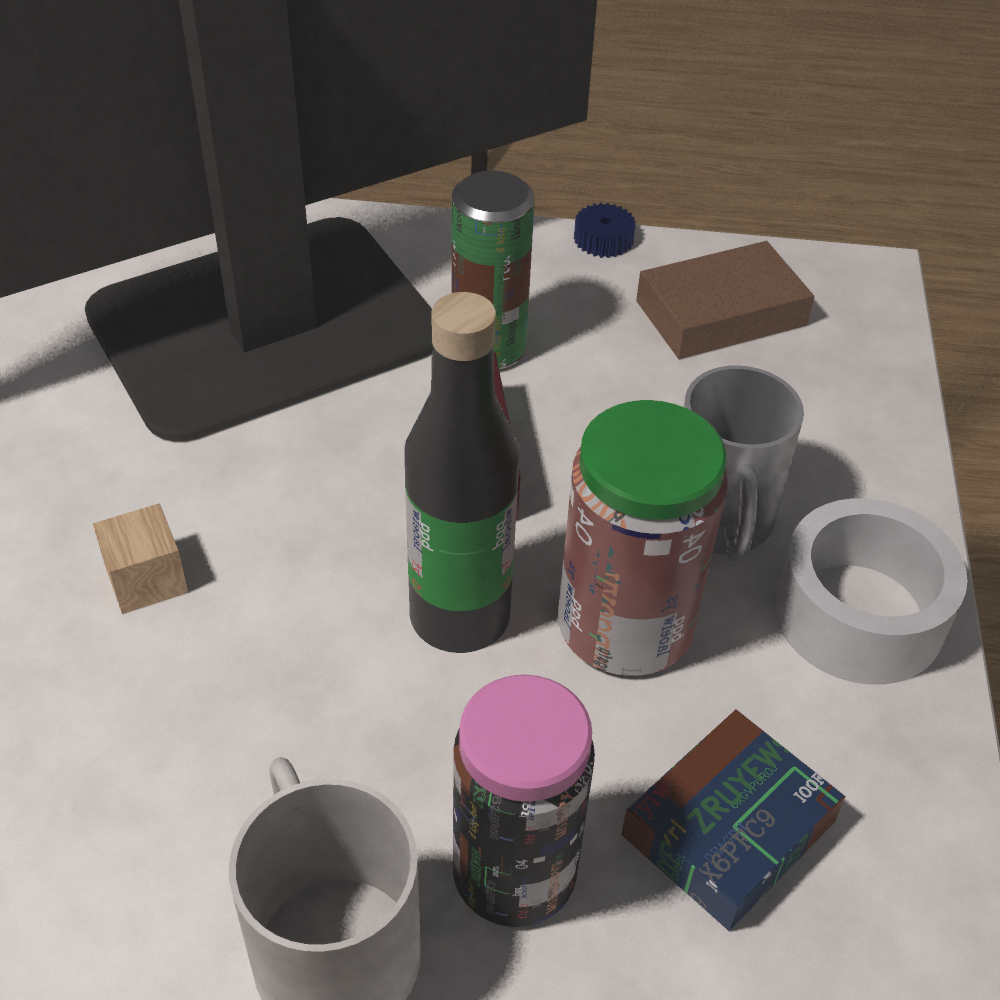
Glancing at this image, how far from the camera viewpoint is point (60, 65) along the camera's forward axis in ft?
2.508

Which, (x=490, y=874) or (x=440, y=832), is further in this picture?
(x=440, y=832)

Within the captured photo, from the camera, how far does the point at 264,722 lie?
0.755m

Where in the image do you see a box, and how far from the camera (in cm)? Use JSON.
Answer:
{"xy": [732, 818], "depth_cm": 69.1}

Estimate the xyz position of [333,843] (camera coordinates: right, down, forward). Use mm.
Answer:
(-81, 167, 661)

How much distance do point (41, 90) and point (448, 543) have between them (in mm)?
348

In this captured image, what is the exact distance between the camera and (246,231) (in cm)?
87.4

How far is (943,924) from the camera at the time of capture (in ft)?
2.254

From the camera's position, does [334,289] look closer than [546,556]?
No

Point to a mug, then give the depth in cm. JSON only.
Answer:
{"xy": [749, 467], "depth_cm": 78.2}

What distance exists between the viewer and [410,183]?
238.8cm

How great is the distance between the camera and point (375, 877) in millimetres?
678

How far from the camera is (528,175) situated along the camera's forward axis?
2.414m

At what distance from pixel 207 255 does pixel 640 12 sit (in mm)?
2043

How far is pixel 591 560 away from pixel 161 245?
0.369 metres

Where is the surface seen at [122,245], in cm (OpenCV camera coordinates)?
(-24.0, -16.2, 86.5)

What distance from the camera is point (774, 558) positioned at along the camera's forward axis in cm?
84.5

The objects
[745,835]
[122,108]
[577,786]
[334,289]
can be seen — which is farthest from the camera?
[334,289]

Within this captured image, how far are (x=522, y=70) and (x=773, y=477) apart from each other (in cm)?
34.4
